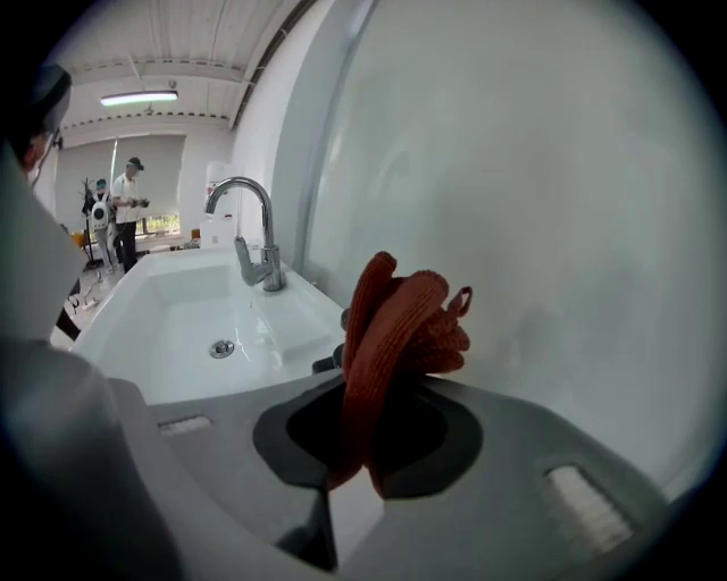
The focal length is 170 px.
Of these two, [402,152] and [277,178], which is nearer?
[402,152]

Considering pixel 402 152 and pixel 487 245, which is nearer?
pixel 487 245

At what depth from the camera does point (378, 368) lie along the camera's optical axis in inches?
2.89

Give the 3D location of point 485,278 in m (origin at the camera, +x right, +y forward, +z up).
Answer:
(0.211, 0.265, 0.014)

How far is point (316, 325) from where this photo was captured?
0.316m

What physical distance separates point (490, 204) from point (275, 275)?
1.536 feet

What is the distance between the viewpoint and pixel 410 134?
1.011ft

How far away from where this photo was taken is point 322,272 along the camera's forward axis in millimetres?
620

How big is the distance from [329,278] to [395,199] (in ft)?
1.118

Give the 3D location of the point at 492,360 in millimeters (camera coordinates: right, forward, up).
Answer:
(241, 267, -141)

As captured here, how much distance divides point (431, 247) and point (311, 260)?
18.97 inches

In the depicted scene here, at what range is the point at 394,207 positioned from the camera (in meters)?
0.373

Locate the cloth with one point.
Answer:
(401,322)

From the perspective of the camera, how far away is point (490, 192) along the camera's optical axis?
23.4 cm

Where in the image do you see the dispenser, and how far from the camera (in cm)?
(325, 361), 17.3 cm

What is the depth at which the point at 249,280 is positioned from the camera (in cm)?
32.0

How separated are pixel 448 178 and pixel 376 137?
0.247 metres

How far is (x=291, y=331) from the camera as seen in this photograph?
299mm

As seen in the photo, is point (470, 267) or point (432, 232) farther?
point (432, 232)
